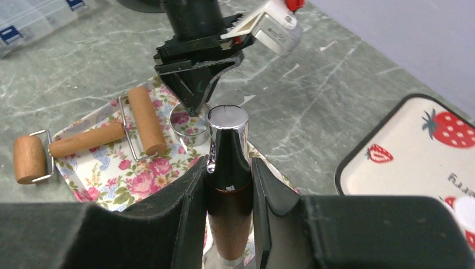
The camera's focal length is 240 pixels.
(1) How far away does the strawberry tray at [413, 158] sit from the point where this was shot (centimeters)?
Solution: It's about 37.0 cm away.
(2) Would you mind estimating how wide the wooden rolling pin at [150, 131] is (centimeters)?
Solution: Approximately 3.1 cm.
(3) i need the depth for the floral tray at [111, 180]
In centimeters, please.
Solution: It's about 32.1 cm away.
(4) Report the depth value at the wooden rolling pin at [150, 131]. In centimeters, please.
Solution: The wooden rolling pin at [150, 131] sits about 32.5 cm away.
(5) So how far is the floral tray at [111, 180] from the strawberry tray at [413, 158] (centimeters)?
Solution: Around 44.1 cm, point to point.
